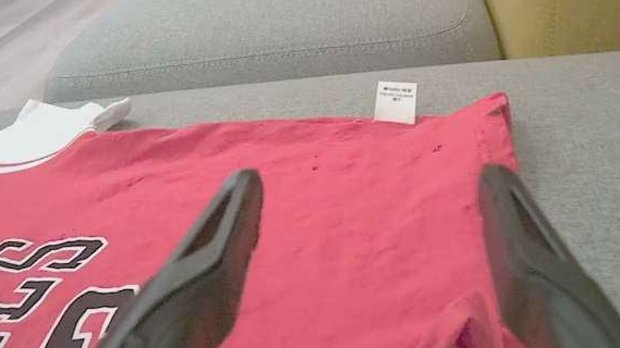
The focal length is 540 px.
**Work out how far the garment at [340, 227] is from the camera's viewpoint.**
0.264 metres or so.

**Which one is closer up, the point at [272, 20] or the point at [420, 290]?**
I'd say the point at [420, 290].

**does the point at [567, 211] exceed 0.1 metres in distance from the camera**
Yes.

